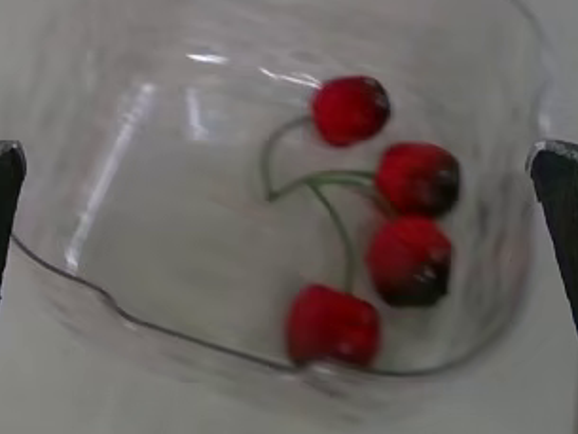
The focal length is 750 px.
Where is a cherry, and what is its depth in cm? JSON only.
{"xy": [408, 260], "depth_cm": 23.9}
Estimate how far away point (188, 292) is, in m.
0.254
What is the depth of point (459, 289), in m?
0.256
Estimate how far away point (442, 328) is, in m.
0.247
